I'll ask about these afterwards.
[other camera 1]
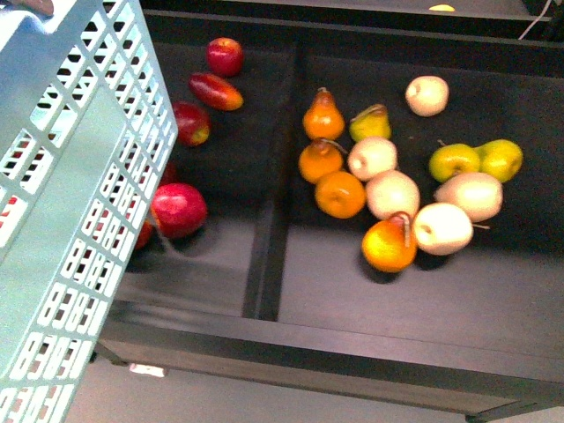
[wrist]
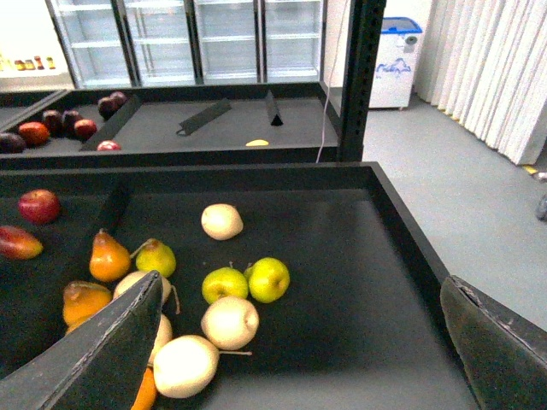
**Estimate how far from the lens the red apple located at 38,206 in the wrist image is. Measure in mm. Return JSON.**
{"value_mm": 746}

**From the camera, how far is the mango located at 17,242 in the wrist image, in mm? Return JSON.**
{"value_mm": 654}

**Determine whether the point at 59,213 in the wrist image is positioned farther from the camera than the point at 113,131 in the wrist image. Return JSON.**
{"value": false}

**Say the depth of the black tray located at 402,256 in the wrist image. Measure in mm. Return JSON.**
{"value_mm": 693}

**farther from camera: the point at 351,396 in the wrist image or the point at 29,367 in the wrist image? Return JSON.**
{"value": "point at 351,396 in the wrist image"}

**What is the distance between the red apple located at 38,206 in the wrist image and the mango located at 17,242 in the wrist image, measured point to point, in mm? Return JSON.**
{"value_mm": 118}

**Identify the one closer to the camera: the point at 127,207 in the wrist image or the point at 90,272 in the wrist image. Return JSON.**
{"value": "point at 90,272 in the wrist image"}

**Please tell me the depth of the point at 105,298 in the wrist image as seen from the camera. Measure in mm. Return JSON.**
{"value_mm": 551}

